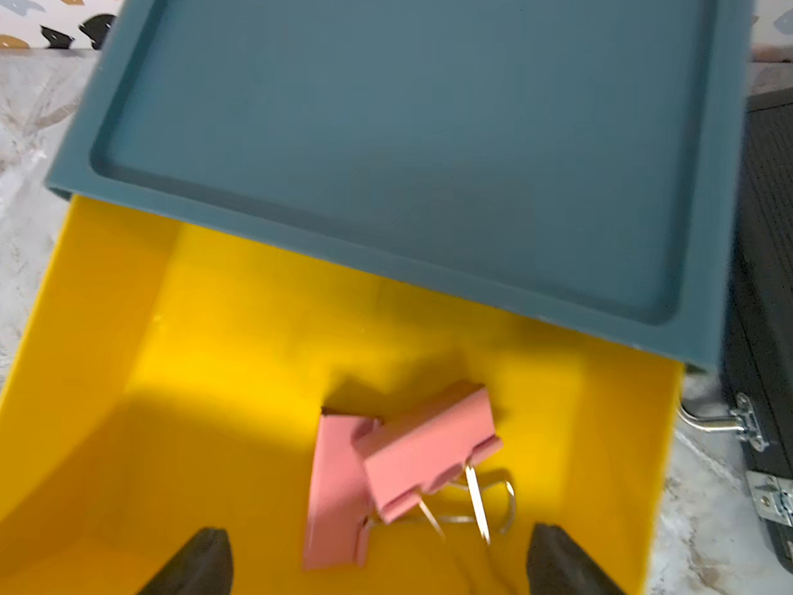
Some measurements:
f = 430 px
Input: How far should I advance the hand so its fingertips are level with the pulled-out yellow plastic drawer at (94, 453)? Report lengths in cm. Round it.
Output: ~6cm
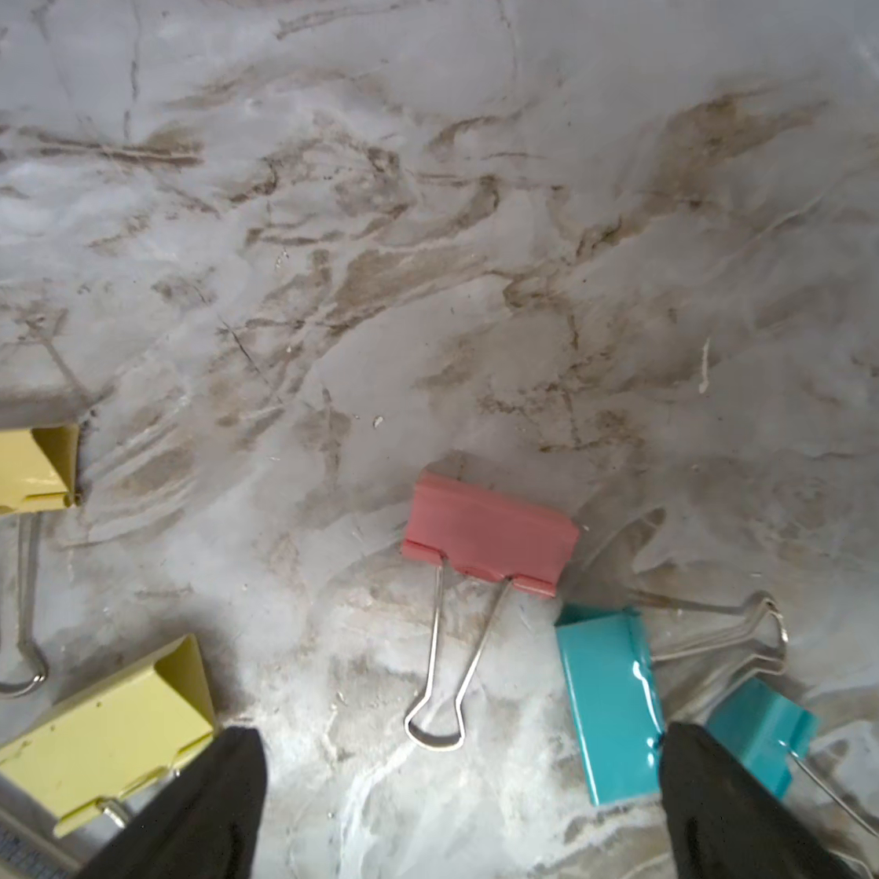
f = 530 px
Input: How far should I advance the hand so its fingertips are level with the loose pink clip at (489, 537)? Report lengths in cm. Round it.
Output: ~7cm
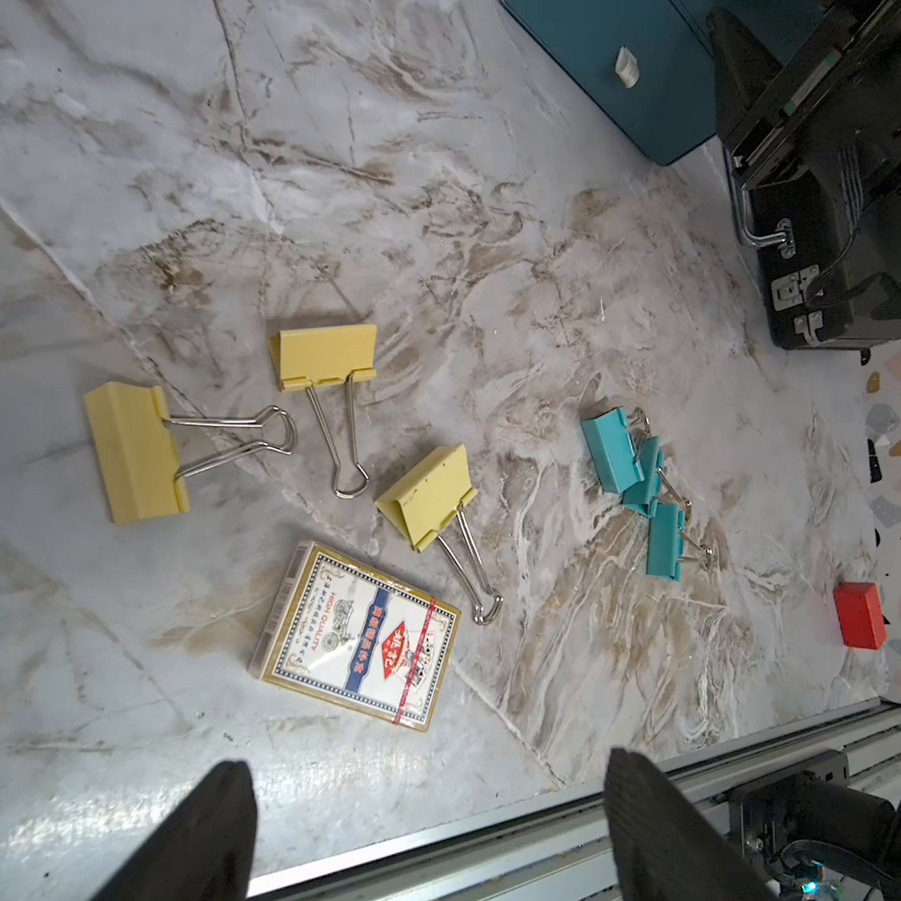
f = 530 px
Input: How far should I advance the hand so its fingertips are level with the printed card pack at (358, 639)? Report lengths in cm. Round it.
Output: ~12cm
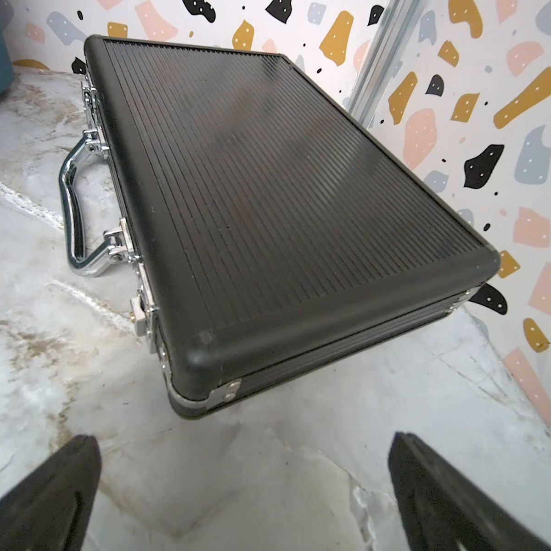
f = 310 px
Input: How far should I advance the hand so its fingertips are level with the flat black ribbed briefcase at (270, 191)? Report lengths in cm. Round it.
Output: ~12cm
